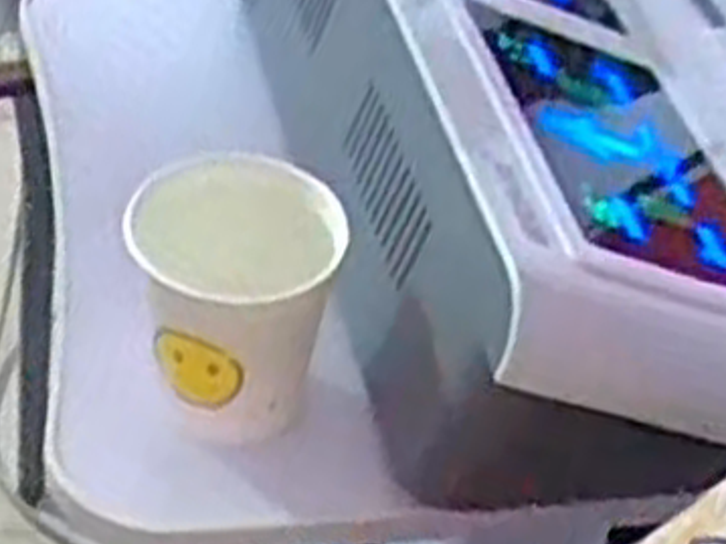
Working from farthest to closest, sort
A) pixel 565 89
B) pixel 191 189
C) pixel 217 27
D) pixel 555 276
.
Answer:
1. pixel 217 27
2. pixel 565 89
3. pixel 191 189
4. pixel 555 276

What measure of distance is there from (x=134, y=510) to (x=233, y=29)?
0.883 ft

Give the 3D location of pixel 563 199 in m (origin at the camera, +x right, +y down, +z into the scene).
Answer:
(0.061, -0.022, 0.480)

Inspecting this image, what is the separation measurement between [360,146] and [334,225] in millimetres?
62

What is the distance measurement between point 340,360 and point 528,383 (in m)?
0.114

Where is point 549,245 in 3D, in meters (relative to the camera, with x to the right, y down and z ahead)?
(0.053, -0.007, 0.449)

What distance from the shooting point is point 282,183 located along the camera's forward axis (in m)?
0.494

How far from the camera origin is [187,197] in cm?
48.7

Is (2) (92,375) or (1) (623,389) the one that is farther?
(2) (92,375)

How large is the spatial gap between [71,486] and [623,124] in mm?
229

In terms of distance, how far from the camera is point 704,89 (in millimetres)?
605

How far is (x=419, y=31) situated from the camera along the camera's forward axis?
1.675ft

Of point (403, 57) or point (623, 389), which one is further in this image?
point (403, 57)

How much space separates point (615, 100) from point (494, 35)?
53mm

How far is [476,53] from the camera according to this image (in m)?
0.513

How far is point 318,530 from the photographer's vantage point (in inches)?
19.46

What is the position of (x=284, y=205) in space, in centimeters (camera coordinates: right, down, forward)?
(-2.5, -2.1, 49.2)

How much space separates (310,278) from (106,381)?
0.276 feet

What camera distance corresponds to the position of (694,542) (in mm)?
295

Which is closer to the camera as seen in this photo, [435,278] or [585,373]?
[585,373]

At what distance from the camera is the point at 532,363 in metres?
0.434

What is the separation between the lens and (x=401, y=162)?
50.4 centimetres

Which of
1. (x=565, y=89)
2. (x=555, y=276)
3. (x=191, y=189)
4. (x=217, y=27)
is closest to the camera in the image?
(x=555, y=276)
